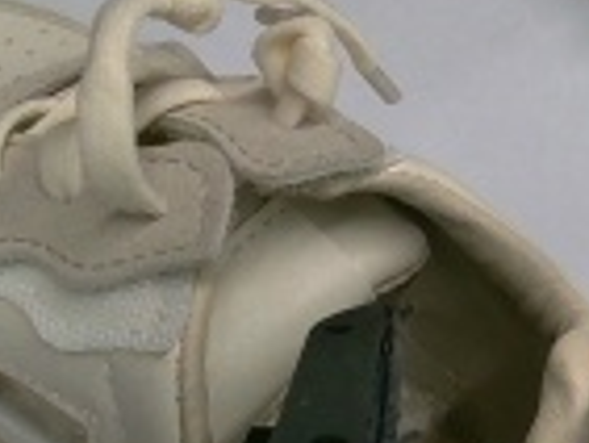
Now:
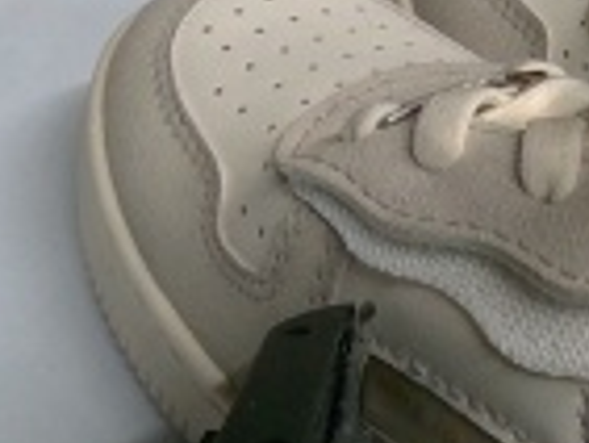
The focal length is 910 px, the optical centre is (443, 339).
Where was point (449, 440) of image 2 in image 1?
moved
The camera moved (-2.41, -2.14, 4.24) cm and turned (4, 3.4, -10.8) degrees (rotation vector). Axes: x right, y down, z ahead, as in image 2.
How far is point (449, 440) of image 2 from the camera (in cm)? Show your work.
Match in image 1: it moved, so can't triangulate
Estimated depth ≈ 9.4 cm
